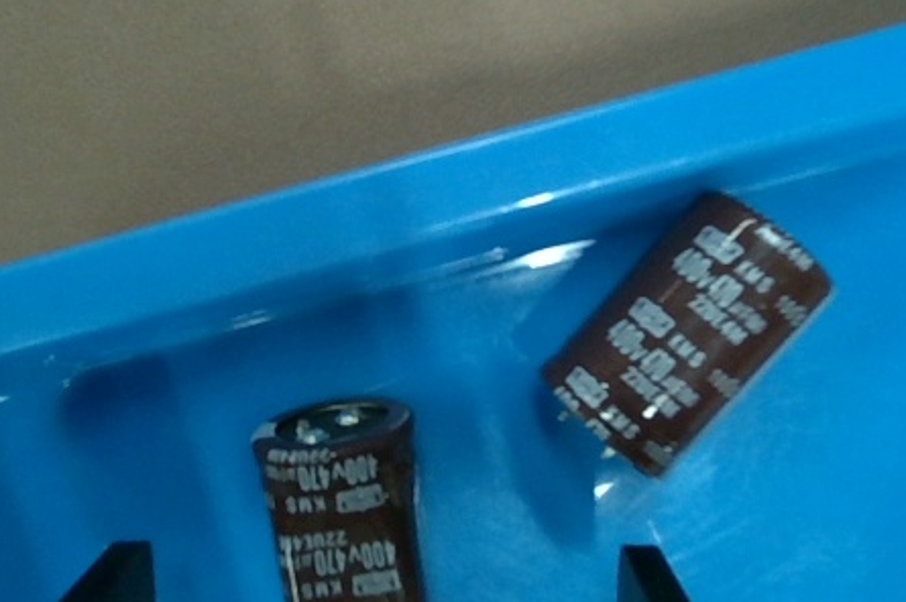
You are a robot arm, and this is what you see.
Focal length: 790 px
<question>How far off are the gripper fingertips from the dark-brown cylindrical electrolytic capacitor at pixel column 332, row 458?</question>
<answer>4.9 cm</answer>
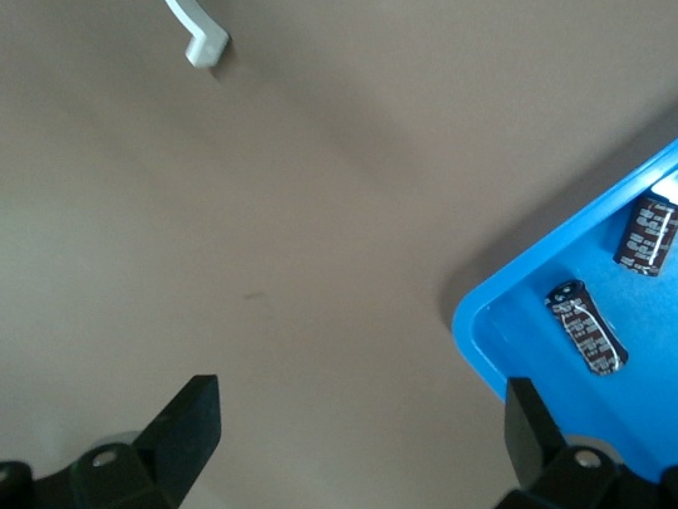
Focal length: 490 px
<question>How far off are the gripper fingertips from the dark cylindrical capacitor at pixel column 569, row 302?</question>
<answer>19.8 cm</answer>
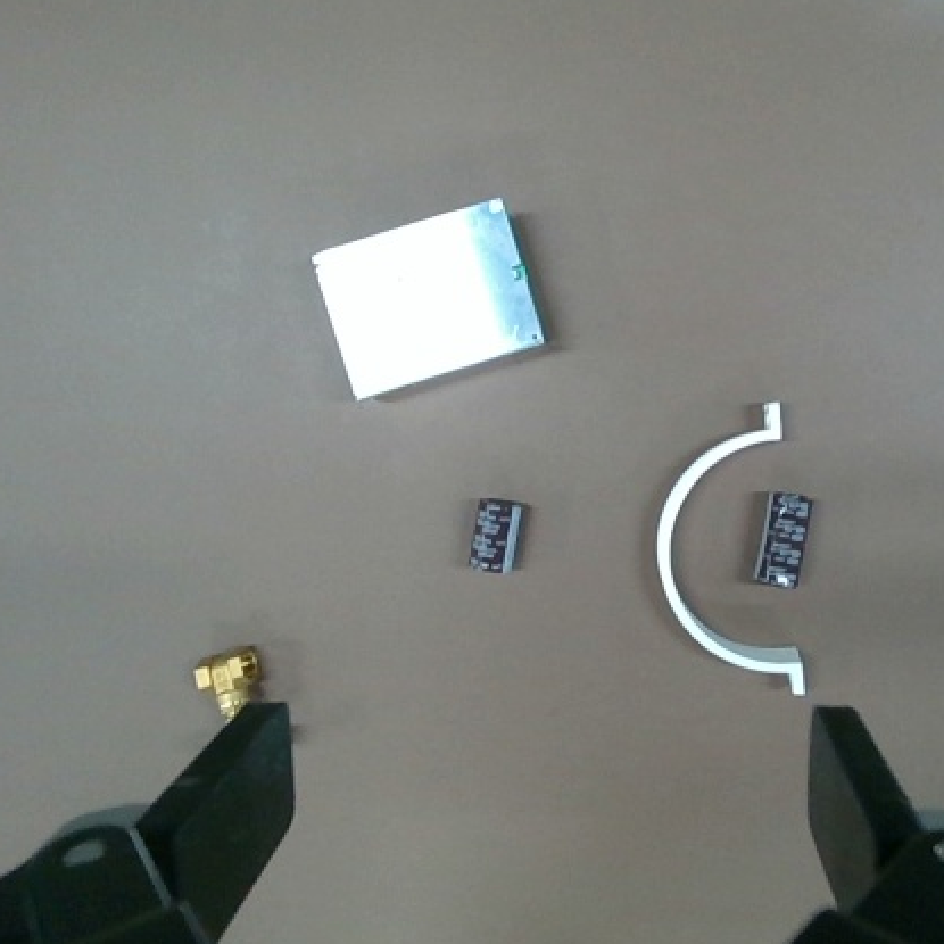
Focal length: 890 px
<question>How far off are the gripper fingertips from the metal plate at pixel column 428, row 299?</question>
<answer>44.6 cm</answer>
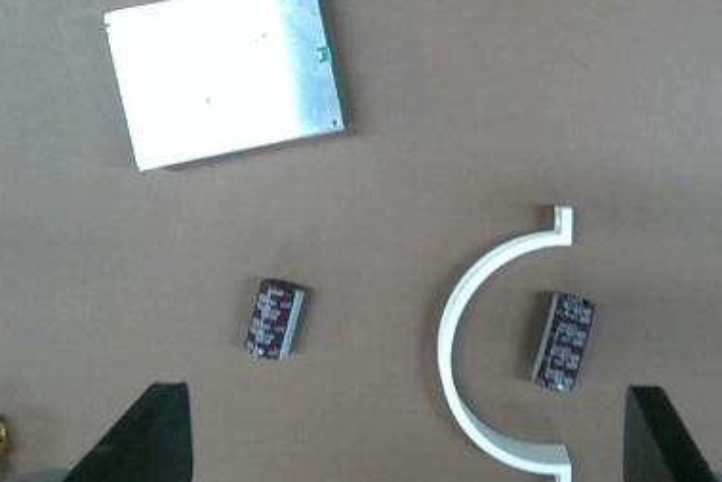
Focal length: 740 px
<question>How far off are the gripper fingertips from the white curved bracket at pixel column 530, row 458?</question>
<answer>37.8 cm</answer>
